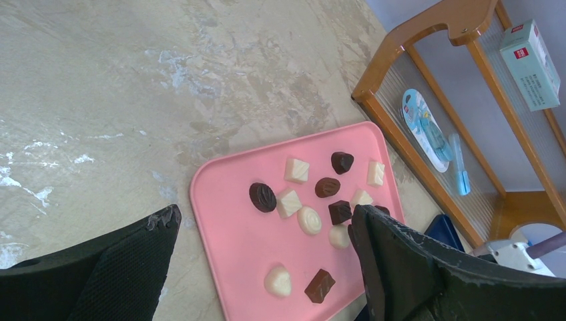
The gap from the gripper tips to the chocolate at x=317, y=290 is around 22.8 cm.
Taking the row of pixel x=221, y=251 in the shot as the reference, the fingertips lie above it.
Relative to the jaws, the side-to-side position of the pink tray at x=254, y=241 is 2.8 cm to the left.
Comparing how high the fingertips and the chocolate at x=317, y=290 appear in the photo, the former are higher.
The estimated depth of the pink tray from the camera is 31.2 cm.
